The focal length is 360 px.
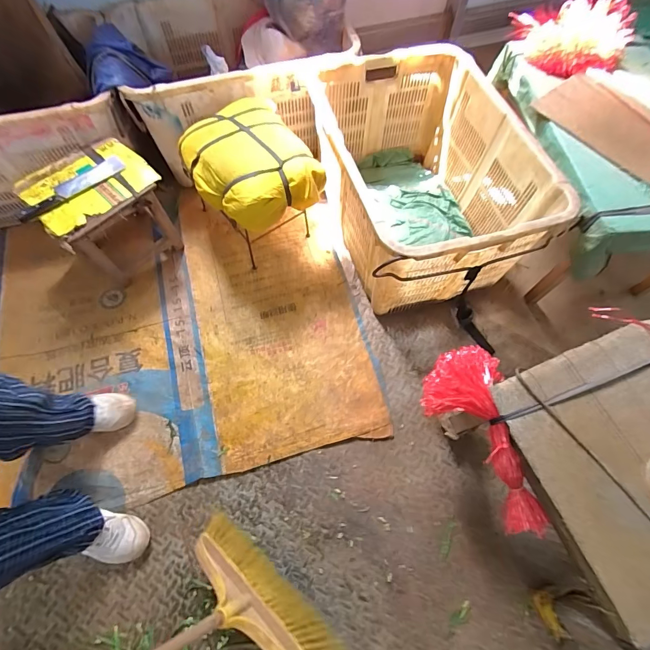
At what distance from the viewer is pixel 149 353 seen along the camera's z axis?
985mm

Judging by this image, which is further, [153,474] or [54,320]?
[54,320]

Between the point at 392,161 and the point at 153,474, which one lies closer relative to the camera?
the point at 153,474

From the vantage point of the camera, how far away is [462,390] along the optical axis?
2.117 ft

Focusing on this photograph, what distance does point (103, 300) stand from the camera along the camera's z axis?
103.5 centimetres

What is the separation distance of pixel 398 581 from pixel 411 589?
2.9cm

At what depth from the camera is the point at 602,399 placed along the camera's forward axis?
2.077ft

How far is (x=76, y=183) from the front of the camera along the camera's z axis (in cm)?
86.1

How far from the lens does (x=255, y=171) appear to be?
839 mm

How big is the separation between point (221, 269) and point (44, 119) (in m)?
0.529

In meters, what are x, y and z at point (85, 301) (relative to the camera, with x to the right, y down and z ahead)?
(-0.676, -0.067, 1.025)

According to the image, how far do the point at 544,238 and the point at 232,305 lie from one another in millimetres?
809

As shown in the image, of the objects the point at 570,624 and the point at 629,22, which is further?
the point at 629,22

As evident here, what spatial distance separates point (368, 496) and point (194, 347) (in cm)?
58.9

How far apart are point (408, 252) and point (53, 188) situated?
0.832m

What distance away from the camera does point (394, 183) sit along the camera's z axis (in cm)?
120.2

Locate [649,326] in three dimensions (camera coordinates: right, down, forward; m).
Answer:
(0.609, 0.002, 0.683)

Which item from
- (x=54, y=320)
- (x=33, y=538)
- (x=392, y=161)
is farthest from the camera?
(x=392, y=161)

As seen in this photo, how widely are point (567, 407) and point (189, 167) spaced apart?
3.204 ft

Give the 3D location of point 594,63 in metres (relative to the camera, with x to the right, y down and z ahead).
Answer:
(0.659, -0.639, 0.889)

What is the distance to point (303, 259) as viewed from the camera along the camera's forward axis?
3.659ft

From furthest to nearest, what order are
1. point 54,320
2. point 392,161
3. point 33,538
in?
point 392,161 → point 54,320 → point 33,538

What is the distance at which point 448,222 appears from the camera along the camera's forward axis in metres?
1.142
